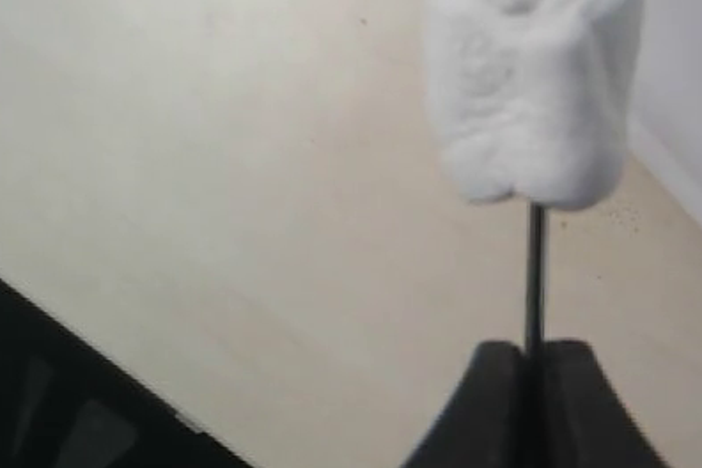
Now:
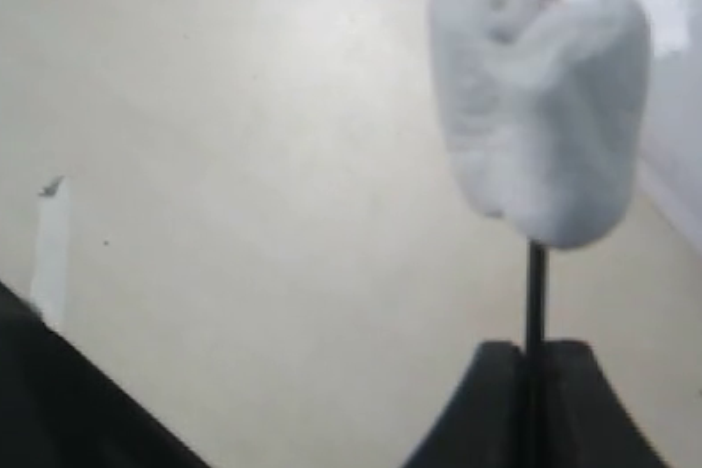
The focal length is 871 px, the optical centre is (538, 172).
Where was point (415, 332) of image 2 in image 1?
[262, 163]
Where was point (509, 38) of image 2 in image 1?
moved
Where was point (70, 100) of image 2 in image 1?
out of view
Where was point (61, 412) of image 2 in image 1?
out of view
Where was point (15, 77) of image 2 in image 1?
out of view
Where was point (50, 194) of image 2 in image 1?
out of view
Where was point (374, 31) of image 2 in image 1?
out of view
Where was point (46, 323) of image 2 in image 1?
out of view
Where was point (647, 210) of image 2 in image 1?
hidden
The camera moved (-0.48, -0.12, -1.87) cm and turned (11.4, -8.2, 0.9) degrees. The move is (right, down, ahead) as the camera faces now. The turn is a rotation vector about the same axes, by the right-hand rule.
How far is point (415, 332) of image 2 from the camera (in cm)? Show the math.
In image 1: (262, 163)
Lens distortion: small
With the camera's turn undone = (262, 163) rotated by (-11.4, 8.2, -0.9) degrees = (392, 339)
Disparity in x = 392 - 415 = -23 px
Pixels from centre = 392 - 538 = -146 px
Depth = (focal length * move right - pixels from centre * move ahead) / disparity = (871 * (-0.48) - (-146) * (-1.87)) / (-23) = (-418.08 - 273.02) / (-23) = -691.1 / (-23) = 30.0 cm
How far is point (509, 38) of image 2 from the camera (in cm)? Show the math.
In image 1: it moved, so can't triangulate
Estimated depth ≈ 9.8 cm
